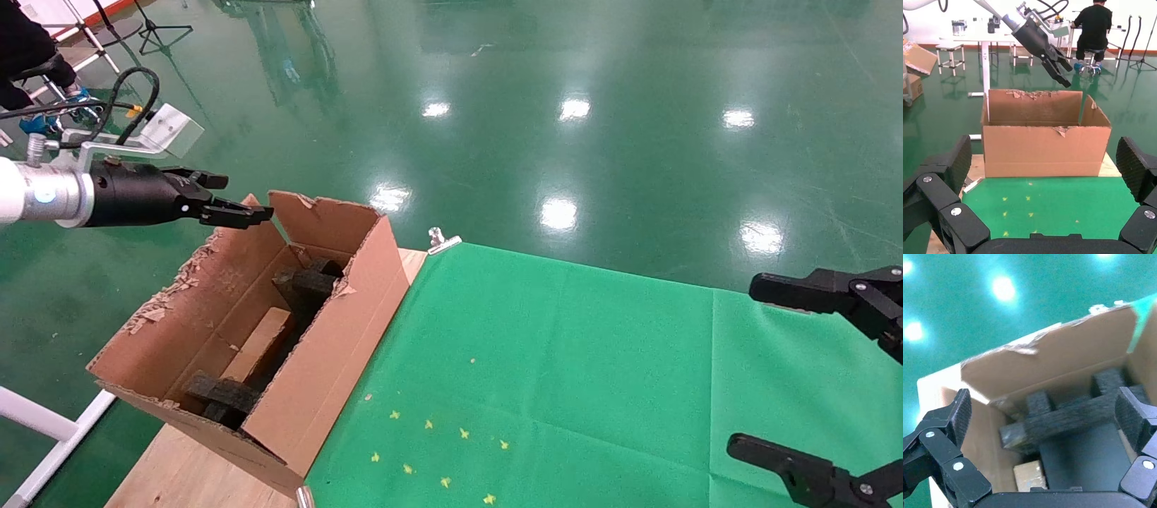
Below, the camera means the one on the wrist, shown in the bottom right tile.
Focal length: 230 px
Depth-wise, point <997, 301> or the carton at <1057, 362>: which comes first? the carton at <1057, 362>
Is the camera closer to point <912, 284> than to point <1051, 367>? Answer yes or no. no
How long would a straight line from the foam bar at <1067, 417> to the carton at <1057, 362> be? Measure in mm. 87 mm
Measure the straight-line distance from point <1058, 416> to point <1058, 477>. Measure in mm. 114 mm
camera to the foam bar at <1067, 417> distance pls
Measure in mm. 353 mm
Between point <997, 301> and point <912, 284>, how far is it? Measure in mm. 242 mm
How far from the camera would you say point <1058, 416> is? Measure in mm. 355 mm
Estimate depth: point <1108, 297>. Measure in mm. 467 mm
